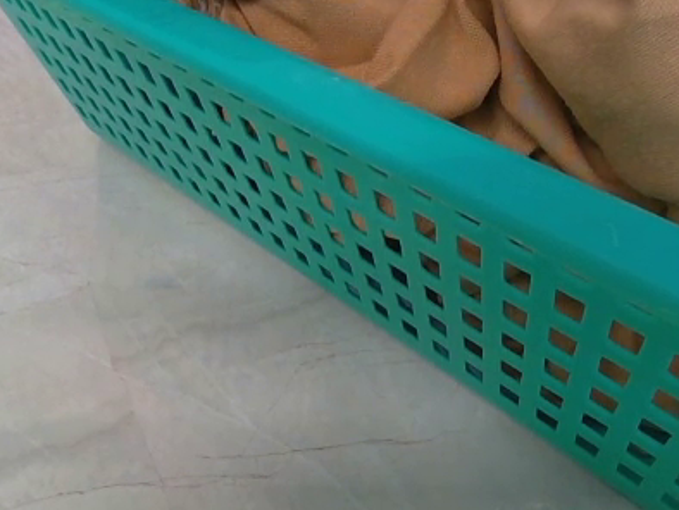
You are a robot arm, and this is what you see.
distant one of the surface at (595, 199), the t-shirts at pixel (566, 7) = the t-shirts at pixel (566, 7)
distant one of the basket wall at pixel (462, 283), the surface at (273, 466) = the surface at (273, 466)
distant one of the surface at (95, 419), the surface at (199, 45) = the surface at (95, 419)
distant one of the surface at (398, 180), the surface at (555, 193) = the surface at (398, 180)
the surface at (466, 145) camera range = 113 millimetres
